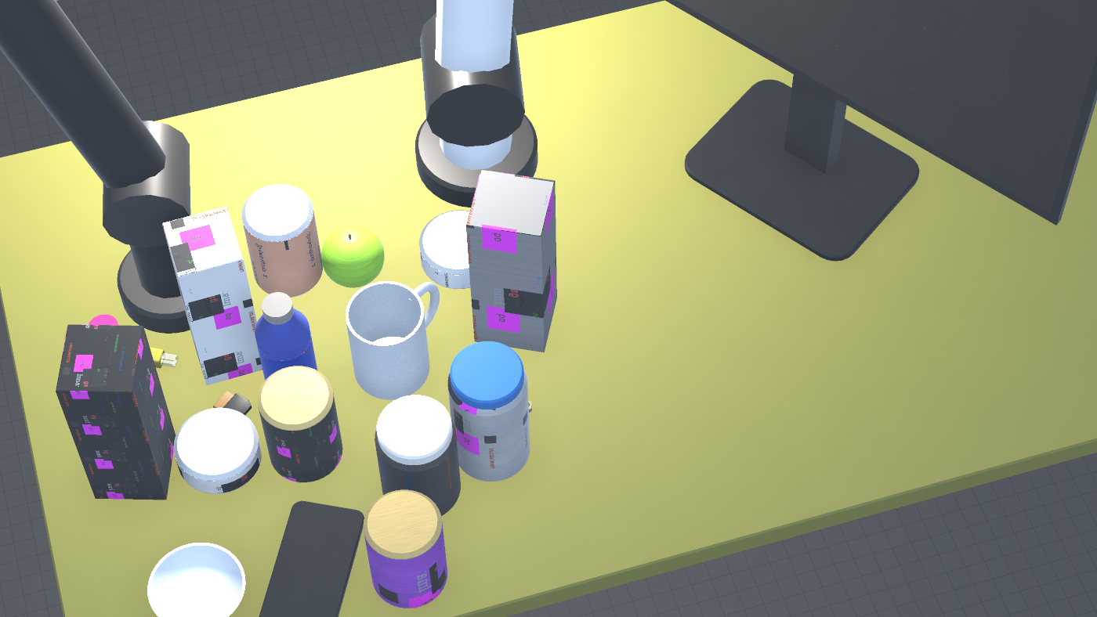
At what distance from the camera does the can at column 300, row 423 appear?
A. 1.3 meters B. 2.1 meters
B.

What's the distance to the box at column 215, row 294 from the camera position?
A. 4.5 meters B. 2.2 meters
B.

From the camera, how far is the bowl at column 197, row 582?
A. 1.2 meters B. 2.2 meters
B.

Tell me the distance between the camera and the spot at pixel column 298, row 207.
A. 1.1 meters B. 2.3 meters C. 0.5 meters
B.

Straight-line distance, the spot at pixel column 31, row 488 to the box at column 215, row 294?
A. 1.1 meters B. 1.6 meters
A.

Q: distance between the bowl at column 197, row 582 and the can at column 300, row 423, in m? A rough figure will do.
0.2 meters

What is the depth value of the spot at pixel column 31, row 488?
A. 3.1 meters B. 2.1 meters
A.

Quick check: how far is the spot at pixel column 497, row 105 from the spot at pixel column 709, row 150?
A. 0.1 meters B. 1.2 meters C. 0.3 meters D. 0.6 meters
C.

